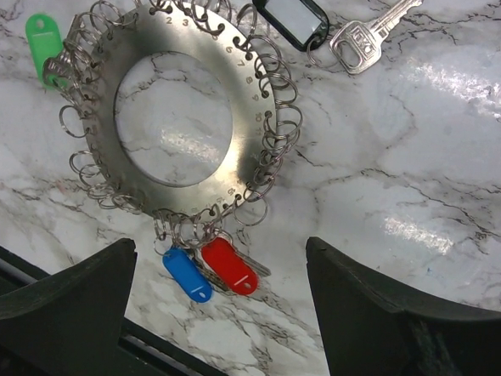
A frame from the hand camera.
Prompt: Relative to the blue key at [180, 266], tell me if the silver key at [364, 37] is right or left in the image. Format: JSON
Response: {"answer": "right"}

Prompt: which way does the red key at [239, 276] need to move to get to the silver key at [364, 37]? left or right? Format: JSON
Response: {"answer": "right"}

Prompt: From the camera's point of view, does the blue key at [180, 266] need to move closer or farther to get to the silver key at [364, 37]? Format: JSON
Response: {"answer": "closer"}

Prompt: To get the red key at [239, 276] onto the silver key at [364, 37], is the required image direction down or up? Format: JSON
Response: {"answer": "up"}

